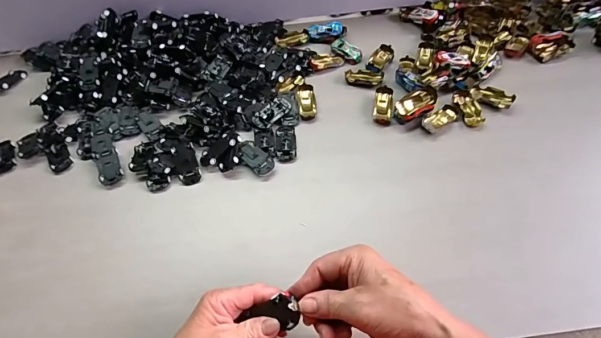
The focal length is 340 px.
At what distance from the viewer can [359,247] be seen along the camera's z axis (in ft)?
0.969

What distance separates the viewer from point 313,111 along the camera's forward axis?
528 millimetres

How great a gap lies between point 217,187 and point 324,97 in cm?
22.2

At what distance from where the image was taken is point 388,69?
0.585 metres

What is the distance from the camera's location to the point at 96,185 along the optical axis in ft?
1.579

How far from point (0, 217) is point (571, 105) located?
0.840 meters

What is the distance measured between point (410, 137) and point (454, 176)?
83mm

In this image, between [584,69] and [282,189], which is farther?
[584,69]

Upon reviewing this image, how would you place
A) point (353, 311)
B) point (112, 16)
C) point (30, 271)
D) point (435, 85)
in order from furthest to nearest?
point (112, 16) > point (435, 85) > point (30, 271) > point (353, 311)

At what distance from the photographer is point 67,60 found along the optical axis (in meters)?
0.579

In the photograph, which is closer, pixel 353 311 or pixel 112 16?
pixel 353 311

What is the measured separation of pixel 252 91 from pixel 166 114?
0.470ft

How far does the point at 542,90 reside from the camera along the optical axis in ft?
1.747

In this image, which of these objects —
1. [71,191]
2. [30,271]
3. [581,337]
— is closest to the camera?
[30,271]

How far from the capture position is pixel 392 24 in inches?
25.87

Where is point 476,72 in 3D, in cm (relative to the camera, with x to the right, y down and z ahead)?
(28.3, -15.6, 54.7)

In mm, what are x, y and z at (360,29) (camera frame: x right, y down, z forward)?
(116, -270, 656)

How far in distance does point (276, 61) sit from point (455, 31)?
1.054ft

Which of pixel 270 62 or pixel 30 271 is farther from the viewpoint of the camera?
pixel 270 62

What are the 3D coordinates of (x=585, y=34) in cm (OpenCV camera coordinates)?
(50.5, -23.8, 60.0)

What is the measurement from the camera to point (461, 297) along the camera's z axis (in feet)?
1.239

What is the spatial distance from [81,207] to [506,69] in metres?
0.689

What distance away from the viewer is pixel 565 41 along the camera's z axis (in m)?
0.575
